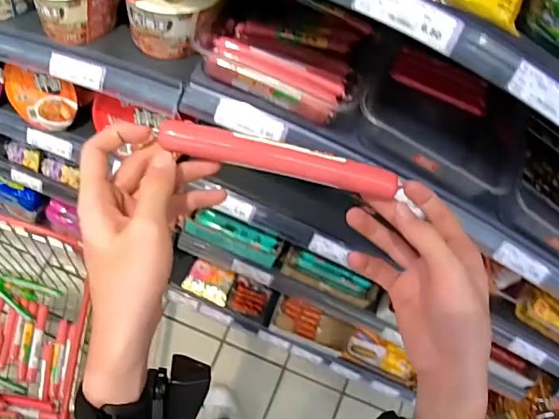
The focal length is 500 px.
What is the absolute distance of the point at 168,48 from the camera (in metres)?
0.662

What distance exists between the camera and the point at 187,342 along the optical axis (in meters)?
1.444

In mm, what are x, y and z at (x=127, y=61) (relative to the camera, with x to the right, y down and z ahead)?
(-209, -218, 661)

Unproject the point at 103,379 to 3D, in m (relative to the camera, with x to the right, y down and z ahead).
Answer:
(-0.112, 0.105, 0.285)

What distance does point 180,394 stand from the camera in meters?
0.324

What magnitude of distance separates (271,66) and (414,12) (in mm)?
252

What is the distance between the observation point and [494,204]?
0.645m

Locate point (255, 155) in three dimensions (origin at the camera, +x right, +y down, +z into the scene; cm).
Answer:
(-1.6, -3.8, 34.3)

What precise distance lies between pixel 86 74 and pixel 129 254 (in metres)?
0.494

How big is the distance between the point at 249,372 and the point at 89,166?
1225mm

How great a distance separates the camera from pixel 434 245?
0.308 meters

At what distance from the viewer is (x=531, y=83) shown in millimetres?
427

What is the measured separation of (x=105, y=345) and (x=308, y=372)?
126.9 cm

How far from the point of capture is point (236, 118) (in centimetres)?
65.7

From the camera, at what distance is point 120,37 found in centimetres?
70.0

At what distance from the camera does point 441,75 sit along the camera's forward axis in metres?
0.761
